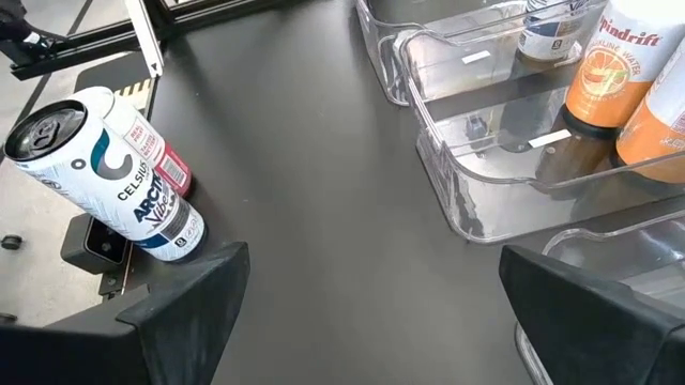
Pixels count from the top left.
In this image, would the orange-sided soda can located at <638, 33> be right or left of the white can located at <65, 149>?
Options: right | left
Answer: right
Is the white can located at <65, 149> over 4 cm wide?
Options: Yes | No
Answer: Yes
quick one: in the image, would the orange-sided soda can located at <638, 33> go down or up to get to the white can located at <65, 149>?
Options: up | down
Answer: down
